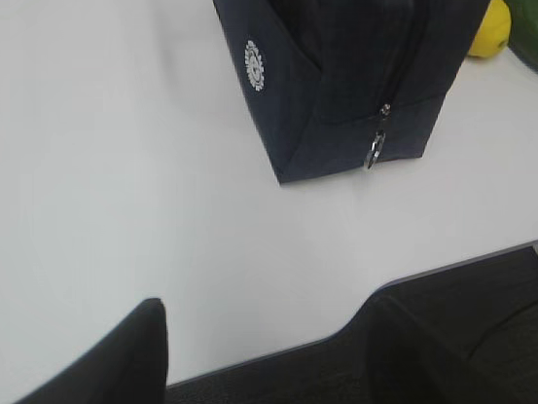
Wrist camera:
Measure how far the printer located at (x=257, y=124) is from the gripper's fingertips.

no printer in view

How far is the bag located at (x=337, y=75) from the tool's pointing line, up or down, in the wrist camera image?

4.6 cm up

